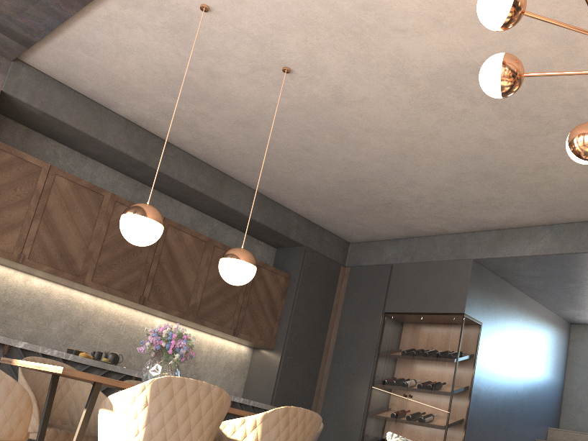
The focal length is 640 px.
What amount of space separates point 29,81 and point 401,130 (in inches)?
116

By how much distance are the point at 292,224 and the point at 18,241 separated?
2.89 meters

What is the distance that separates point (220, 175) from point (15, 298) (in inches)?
87.2

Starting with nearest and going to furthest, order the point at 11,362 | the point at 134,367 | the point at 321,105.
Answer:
1. the point at 11,362
2. the point at 321,105
3. the point at 134,367

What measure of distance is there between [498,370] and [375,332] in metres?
1.34

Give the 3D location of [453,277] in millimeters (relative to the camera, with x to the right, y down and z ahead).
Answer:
(1614, 575, 6387)

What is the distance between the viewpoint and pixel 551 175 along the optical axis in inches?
197

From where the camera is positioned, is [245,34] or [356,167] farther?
[356,167]

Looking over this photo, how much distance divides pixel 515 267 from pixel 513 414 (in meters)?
1.66

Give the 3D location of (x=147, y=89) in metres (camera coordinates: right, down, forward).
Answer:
(-1.15, -1.02, 5.18)

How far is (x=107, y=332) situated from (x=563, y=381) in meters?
5.36

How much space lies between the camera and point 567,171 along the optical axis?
4.88 metres

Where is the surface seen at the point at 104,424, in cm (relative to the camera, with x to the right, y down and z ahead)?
(-84, 90, 275)

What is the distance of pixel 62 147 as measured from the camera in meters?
5.85

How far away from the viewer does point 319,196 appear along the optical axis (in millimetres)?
6479

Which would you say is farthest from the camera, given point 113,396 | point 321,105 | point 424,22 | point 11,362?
point 321,105

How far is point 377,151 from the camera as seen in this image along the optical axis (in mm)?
5274

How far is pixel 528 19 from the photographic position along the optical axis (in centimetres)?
348

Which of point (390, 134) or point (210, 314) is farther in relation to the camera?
point (210, 314)

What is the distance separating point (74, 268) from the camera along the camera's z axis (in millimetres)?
5425

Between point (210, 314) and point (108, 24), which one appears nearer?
point (108, 24)

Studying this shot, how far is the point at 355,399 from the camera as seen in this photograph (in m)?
6.63

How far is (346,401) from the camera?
22.0 feet
